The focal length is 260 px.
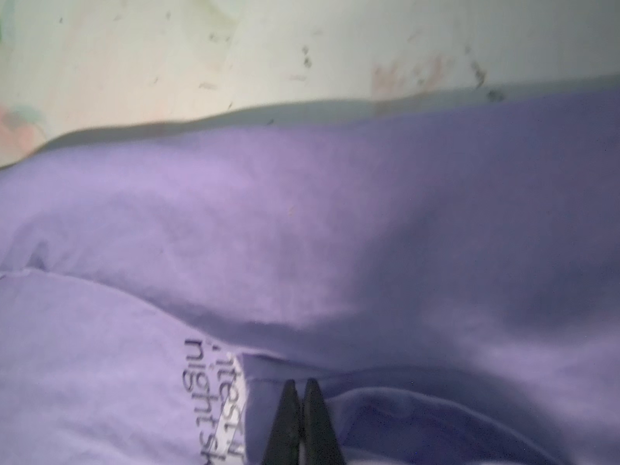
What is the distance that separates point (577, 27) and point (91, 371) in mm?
315

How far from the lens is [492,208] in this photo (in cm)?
10.4

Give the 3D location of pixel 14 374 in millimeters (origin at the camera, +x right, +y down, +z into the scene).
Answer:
(-267, 119, 218)

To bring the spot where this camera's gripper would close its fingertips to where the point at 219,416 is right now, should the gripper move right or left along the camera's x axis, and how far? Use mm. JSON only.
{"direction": "left", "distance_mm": 51}

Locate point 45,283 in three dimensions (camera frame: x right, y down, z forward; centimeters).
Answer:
(-20.1, 3.6, 18.7)

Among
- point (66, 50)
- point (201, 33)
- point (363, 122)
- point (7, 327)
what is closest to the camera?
point (363, 122)

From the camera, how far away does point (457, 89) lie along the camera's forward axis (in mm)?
108

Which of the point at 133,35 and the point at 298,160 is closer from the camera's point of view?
the point at 298,160

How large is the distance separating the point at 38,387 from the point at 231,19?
1.005ft

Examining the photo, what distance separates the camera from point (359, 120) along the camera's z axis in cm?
11.6

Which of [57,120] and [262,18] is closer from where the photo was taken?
[262,18]

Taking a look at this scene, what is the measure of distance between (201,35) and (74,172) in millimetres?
109

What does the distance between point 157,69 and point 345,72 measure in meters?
0.107

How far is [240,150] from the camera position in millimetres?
127

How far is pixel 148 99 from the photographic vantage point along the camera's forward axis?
149mm

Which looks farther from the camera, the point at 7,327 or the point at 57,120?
the point at 7,327

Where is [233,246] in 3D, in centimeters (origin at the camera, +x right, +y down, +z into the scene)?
(-3.9, 0.7, 13.0)

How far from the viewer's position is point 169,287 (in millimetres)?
148

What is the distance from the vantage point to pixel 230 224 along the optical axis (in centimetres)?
13.0

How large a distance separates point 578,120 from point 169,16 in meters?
0.189

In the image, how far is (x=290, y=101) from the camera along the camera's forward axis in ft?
0.415

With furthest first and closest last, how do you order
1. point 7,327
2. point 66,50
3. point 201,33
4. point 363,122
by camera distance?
point 7,327 > point 66,50 > point 201,33 > point 363,122

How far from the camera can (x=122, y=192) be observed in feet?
0.489

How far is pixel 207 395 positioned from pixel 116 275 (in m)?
0.092

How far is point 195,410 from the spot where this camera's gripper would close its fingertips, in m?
0.109

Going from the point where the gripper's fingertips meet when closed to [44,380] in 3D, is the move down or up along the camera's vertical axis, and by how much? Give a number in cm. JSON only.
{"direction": "down", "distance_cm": 6.2}

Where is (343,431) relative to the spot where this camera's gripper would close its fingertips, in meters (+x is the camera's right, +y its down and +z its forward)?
(0.021, 0.035, 0.031)
